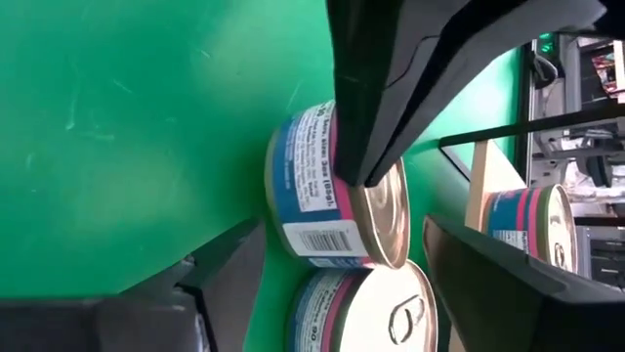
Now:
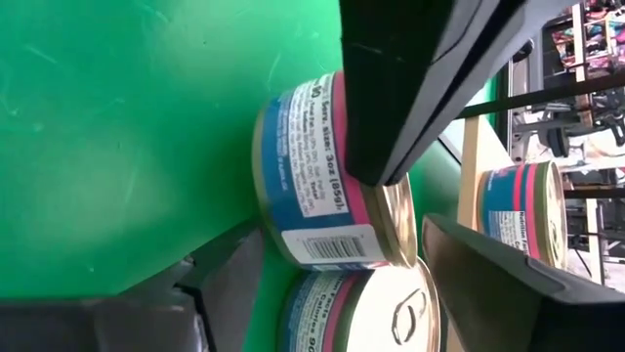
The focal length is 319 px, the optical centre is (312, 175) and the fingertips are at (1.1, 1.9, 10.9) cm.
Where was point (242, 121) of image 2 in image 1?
[264, 137]
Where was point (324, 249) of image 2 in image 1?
[317, 242]
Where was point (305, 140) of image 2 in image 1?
[307, 148]
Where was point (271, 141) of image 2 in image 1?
[281, 149]
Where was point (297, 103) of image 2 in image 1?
[305, 120]
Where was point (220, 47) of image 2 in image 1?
[249, 77]
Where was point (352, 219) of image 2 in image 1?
[339, 215]
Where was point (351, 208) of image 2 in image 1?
[338, 205]
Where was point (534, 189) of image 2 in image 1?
[537, 211]
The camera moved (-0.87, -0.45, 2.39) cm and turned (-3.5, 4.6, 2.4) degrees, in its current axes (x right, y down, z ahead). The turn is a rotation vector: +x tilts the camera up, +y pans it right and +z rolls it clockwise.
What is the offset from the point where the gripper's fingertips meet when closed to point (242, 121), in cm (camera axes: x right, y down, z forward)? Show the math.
In image 1: (264, 137)
Lens distortion: small
Without the rotation = (264, 137) rotated by (3.5, -4.6, -2.4) degrees = (235, 119)
Parallax in x = 235 − 242 = -7 px, too small to triangulate
Depth by eye ≈ 14.6 cm
Right of the camera = (x − centre x) × depth ÷ focal length = (242 − 312) × 14.6 ÷ 319 = -3.2 cm
Down from the camera = (y − centre y) × depth ÷ focal length = (121 − 175) × 14.6 ÷ 319 = -2.5 cm
Offset = (right, down, depth) − fingertips = (-3.2, -2.5, 14.6) − (1.1, 1.9, 10.9) = (-4.3, -4.4, 3.7) cm
Between the fingers? no
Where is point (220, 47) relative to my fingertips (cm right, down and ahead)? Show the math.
In image 1: (249, 77)
Lens distortion: small
Without the rotation = (249, 77) rotated by (3.5, -4.6, -2.4) degrees = (216, 56)
Parallax in y = 56 − 47 = 9 px, too small to triangulate
Depth by eye ≈ 14.0 cm
Right of the camera = (x − centre x) × depth ÷ focal length = (220 − 312) × 14.0 ÷ 319 = -4.0 cm
Down from the camera = (y − centre y) × depth ÷ focal length = (47 − 175) × 14.0 ÷ 319 = -5.6 cm
Offset = (right, down, depth) − fingertips = (-4.0, -5.6, 14.0) − (1.1, 1.9, 10.9) = (-5.1, -7.5, 3.1) cm
Between the fingers? no
